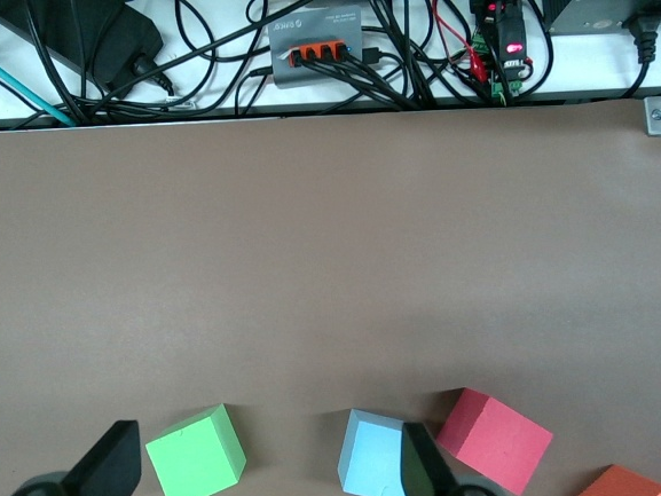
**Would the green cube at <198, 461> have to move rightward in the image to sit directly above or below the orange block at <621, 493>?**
yes

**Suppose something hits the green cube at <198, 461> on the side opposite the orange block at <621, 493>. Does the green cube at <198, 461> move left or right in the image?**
right

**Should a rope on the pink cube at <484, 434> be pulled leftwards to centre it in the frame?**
yes

